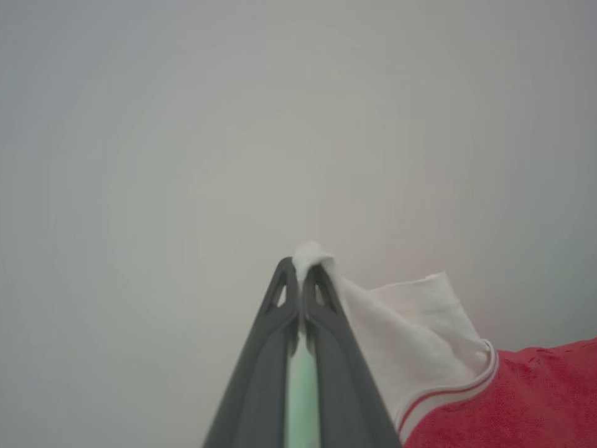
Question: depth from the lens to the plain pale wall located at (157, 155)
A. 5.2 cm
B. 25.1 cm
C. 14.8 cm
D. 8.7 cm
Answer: B.

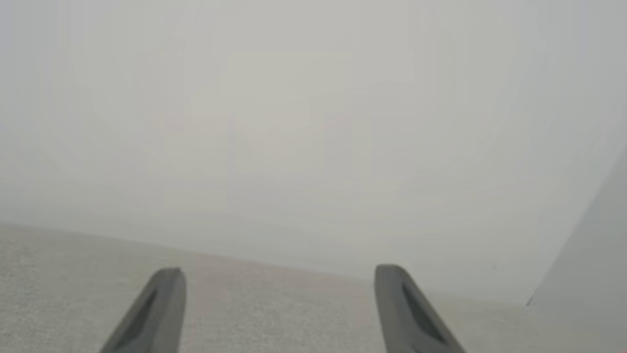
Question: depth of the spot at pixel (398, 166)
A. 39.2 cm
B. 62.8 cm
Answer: B.

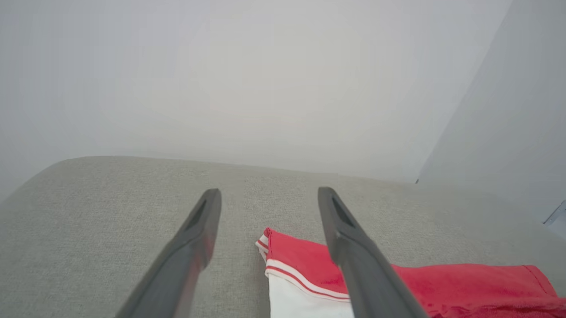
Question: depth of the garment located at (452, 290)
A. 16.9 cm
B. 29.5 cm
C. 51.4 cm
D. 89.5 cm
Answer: B.

